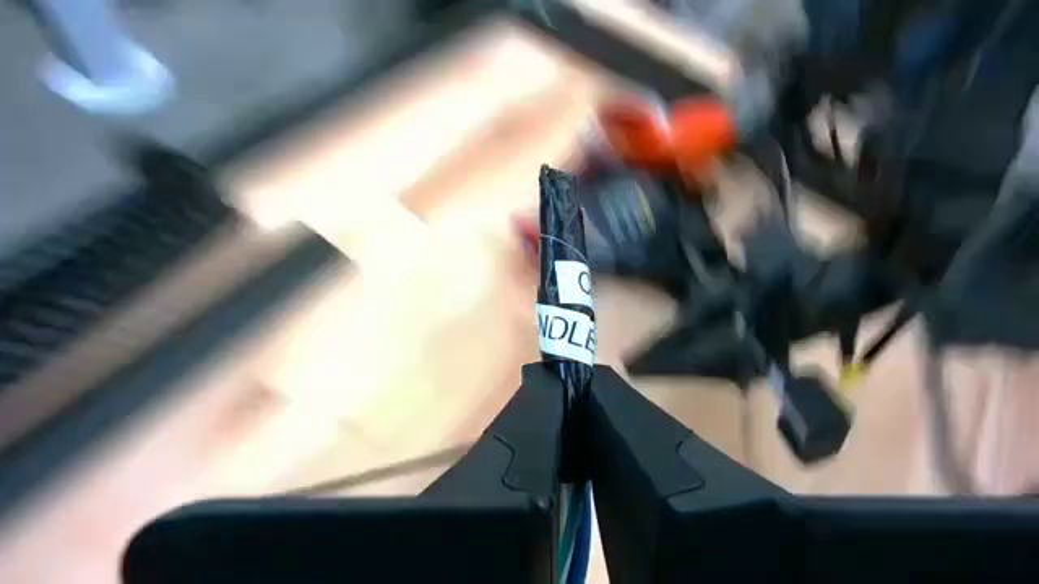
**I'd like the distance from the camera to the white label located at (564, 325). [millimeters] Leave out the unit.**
102

